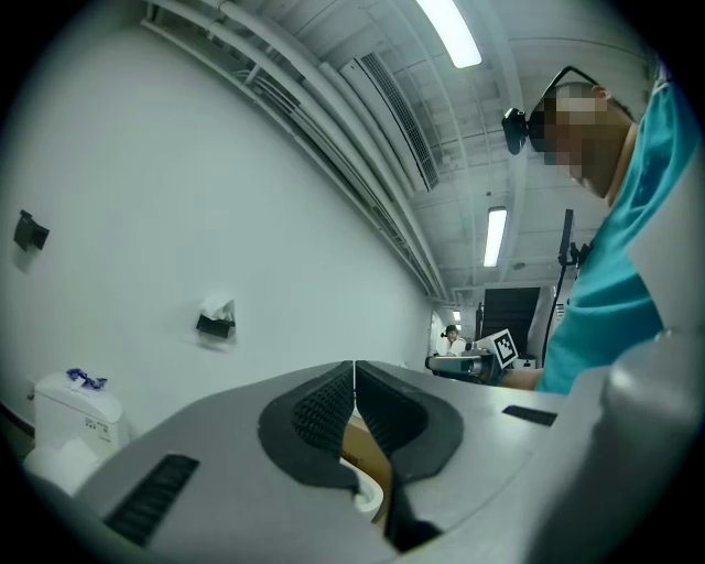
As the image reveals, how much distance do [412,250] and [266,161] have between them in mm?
1898

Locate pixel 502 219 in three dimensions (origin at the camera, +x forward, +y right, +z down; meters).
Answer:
(1.273, 1.509, -0.618)

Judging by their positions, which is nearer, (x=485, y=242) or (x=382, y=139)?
(x=382, y=139)

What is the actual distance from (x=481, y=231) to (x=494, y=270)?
991 millimetres

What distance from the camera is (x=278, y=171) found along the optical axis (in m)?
1.002

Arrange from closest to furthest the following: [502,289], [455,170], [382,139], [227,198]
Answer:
[227,198]
[382,139]
[455,170]
[502,289]

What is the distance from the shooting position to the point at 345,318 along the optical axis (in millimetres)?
1509

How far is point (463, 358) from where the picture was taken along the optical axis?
252 mm

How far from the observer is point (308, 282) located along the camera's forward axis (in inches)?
47.72

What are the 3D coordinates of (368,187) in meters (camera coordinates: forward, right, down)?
(1.521, 0.163, -0.930)

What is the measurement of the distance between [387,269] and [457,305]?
119.05 inches

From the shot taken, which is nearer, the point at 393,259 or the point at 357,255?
the point at 357,255

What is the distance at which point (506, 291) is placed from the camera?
272.0 centimetres

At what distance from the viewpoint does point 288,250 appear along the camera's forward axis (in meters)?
1.079

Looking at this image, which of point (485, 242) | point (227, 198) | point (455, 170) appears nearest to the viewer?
point (227, 198)

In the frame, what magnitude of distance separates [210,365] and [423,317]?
12.346 ft

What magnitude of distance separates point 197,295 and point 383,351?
2029mm

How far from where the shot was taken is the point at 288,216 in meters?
1.079

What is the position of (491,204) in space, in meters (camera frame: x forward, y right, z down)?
(1.486, 1.613, -0.891)

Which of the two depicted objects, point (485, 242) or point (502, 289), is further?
point (502, 289)

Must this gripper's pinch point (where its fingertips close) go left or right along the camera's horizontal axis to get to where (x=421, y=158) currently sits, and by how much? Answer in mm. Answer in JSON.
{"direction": "right", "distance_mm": 565}

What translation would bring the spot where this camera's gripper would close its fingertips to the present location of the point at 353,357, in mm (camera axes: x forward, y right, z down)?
(1459, 2, 706)

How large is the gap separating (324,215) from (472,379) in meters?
1.417

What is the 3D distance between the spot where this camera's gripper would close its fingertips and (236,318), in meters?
0.952

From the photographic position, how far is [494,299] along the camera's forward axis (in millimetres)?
2958

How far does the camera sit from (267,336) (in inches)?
36.64

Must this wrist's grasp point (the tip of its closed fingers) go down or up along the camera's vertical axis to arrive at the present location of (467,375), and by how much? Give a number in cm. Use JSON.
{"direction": "down", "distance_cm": 12.0}
